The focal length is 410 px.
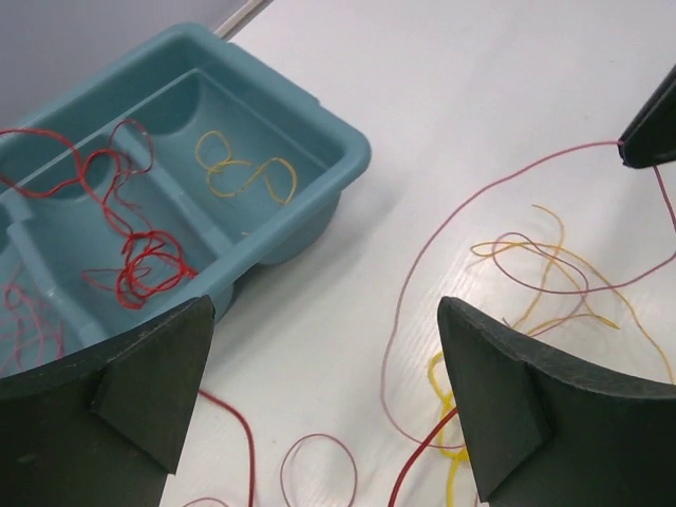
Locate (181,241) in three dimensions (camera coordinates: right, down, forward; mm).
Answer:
(-151, -17, 390)

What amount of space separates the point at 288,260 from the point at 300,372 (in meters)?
0.103

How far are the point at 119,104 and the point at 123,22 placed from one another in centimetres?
13.5

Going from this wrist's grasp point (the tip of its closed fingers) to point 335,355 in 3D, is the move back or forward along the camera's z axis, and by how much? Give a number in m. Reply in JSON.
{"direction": "forward", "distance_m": 0.186}

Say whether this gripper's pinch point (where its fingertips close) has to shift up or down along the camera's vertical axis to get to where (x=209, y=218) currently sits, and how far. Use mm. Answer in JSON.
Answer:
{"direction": "up", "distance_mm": 51}

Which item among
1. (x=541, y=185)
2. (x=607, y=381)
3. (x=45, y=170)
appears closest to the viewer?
(x=607, y=381)

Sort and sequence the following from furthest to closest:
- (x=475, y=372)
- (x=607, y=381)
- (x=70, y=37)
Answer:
(x=70, y=37), (x=475, y=372), (x=607, y=381)

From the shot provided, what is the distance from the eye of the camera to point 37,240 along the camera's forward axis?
0.352m

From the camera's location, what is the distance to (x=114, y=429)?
0.284 feet

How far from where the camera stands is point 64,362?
0.292 ft

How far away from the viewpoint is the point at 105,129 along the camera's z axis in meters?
0.432

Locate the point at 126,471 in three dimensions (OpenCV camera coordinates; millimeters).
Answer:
(-48, 47, 92)

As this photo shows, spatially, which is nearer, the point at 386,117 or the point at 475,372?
the point at 475,372

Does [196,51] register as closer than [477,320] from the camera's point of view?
No

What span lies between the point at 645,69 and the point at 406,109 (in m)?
0.253

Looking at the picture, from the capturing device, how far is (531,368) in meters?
0.083

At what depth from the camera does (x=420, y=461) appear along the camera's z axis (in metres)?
0.289

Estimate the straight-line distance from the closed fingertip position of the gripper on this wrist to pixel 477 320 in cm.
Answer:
5.5

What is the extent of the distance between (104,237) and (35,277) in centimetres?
10.2

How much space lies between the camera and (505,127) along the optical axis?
422mm

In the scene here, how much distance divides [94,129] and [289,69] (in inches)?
9.37

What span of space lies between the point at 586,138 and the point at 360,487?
1.233ft

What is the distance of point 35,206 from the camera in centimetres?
40.8

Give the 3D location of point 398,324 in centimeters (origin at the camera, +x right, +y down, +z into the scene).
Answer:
(4.7, 5.3, 33.9)

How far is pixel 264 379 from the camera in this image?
0.334 meters

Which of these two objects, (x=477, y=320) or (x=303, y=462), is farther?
(x=303, y=462)

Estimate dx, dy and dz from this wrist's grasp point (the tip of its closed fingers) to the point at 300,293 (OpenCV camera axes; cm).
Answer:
(-3.0, 1.3, 21.7)
